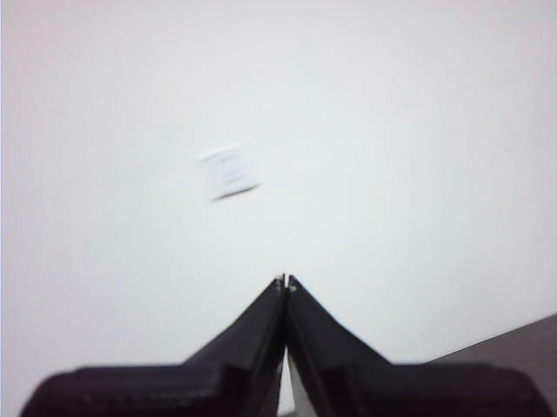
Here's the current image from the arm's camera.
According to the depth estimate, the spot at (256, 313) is 10 cm from the camera.
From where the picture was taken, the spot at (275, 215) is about 82 cm away.
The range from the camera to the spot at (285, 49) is 84 cm.
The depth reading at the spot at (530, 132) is 86 cm.
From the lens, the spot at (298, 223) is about 82 cm away.
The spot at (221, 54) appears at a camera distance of 83 cm.
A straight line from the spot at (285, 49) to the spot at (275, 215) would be 35 cm long.
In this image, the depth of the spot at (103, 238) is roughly 80 cm.
